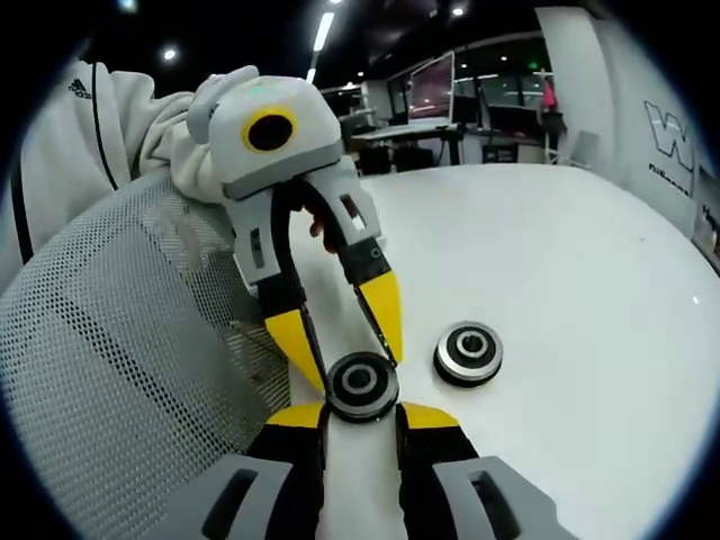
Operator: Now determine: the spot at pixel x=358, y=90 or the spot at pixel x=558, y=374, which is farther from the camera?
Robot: spot at pixel x=358, y=90
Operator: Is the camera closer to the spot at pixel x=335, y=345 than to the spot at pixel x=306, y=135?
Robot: no
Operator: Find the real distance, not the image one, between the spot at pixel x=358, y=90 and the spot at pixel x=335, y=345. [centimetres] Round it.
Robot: 520
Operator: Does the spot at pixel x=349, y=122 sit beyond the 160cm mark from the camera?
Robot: yes
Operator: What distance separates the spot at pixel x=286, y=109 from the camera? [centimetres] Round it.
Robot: 9
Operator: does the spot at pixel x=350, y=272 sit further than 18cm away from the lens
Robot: no
